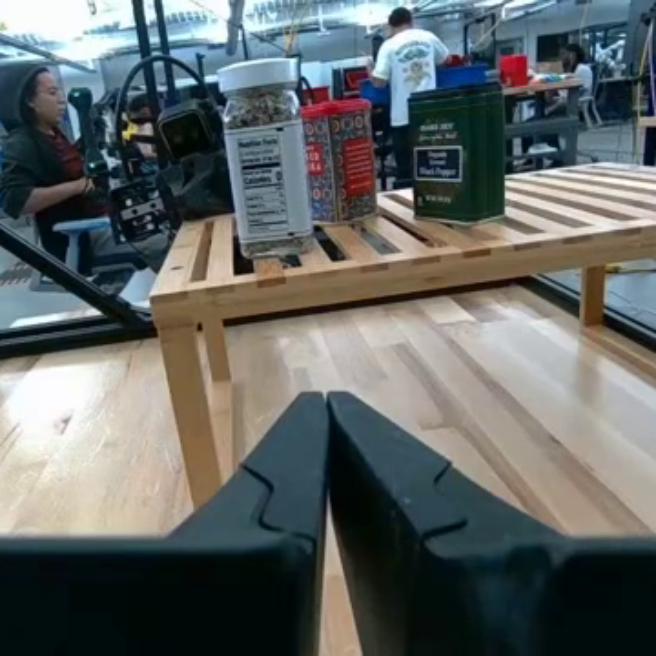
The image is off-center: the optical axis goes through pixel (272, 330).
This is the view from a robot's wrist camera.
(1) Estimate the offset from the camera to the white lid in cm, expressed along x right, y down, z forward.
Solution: (-0.5, -14.6, 33.7)
